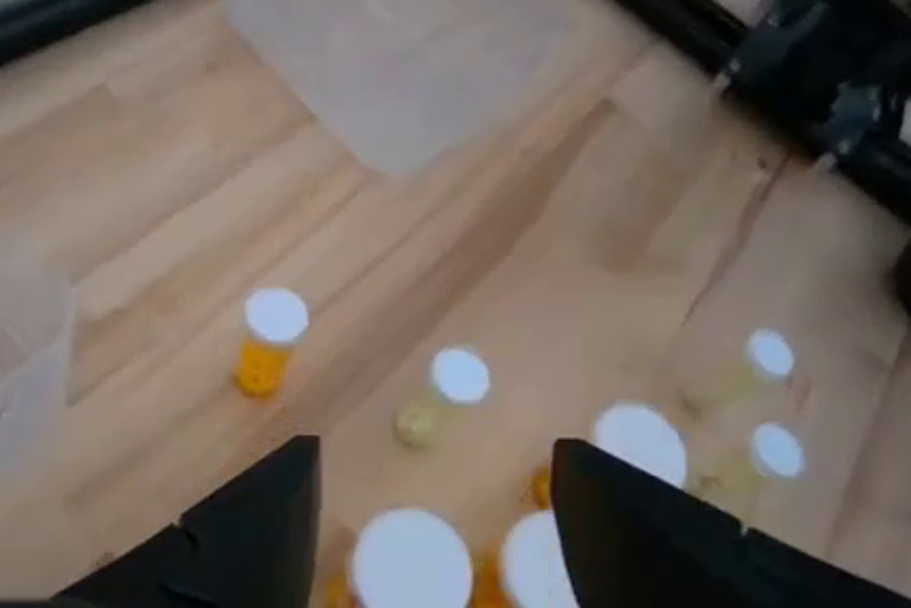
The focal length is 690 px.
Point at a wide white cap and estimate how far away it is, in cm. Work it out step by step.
Location: (636, 436)
Opposite edges: (601, 416), (685, 458)
Span in pixels = √((685 − 601)² + (458 − 416)²) = 94 px
Physical span ≈ 4.3 cm
Depth = focal length × physical span ÷ span in pixels = 690 × 4.3 ÷ 94 = 31.6 cm
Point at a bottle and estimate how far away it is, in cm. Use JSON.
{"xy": [459, 376], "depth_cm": 29.7}
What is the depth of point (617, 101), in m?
0.53
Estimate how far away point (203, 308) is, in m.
0.34
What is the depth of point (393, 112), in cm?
44.6
